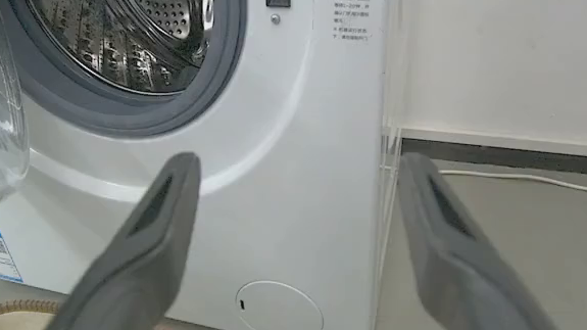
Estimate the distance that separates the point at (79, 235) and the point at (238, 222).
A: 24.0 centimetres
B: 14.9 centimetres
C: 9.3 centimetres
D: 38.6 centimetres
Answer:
A: 24.0 centimetres
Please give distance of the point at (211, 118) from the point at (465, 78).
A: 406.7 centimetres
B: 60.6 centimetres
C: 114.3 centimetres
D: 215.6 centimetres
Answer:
B: 60.6 centimetres
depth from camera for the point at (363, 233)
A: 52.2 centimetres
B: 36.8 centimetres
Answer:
A: 52.2 centimetres
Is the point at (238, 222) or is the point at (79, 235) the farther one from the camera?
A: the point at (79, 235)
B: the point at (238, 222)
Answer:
A: the point at (79, 235)
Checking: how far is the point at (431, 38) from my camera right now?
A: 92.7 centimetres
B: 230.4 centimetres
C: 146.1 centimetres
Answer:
A: 92.7 centimetres
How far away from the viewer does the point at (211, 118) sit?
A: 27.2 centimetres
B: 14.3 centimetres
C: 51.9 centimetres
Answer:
C: 51.9 centimetres
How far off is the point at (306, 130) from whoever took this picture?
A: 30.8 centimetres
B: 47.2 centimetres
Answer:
B: 47.2 centimetres
